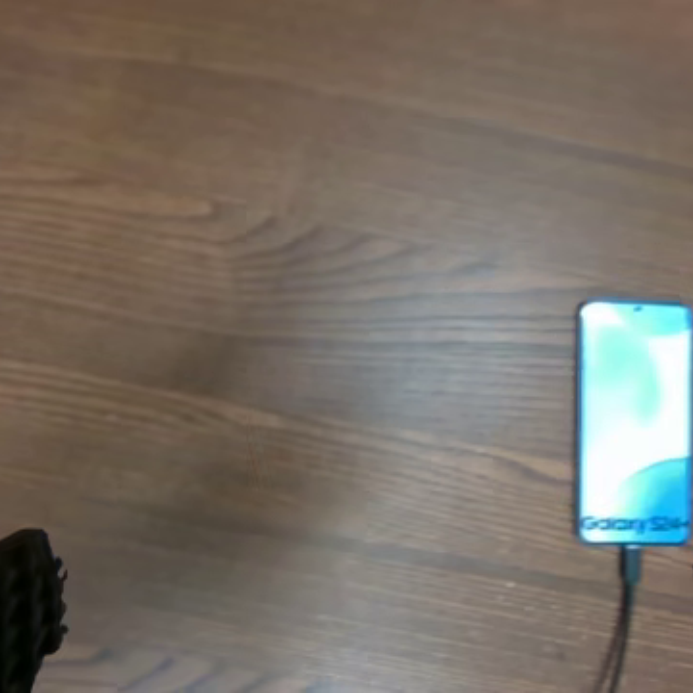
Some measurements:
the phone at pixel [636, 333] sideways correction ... Right by 17.6 cm.
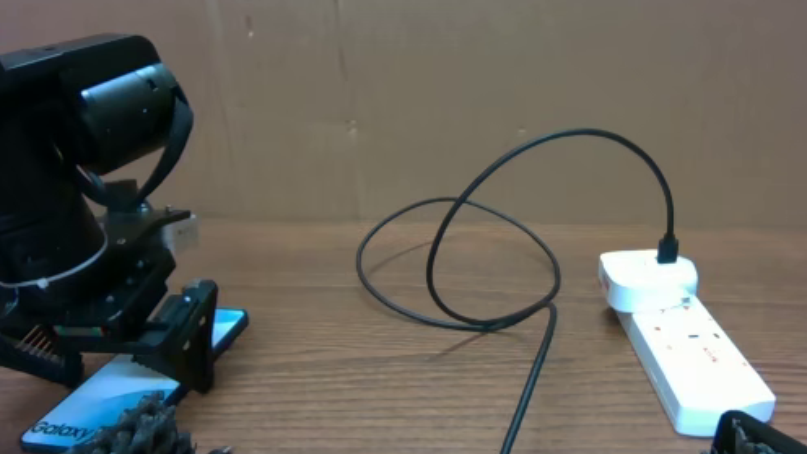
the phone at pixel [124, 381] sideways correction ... Left by 23.9 cm.
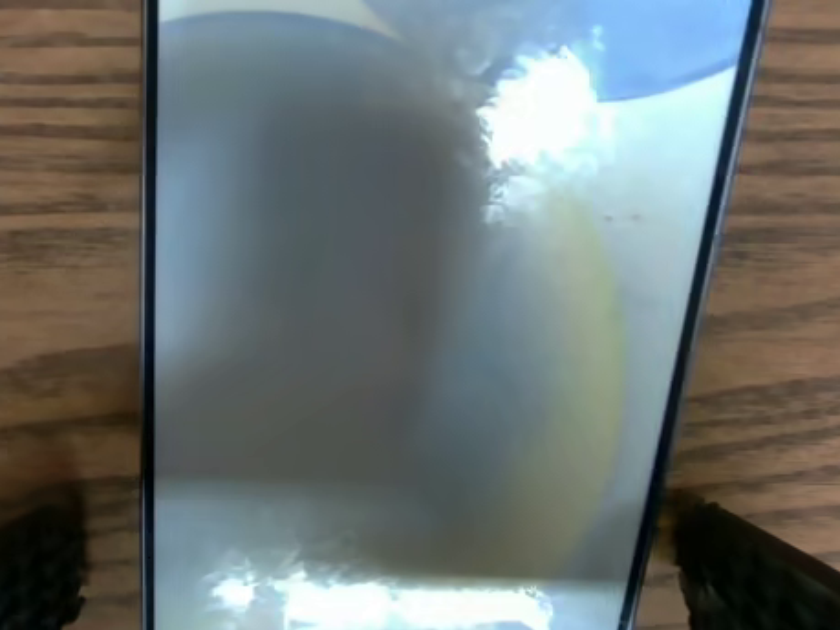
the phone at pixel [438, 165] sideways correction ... Right by 1.1 cm.
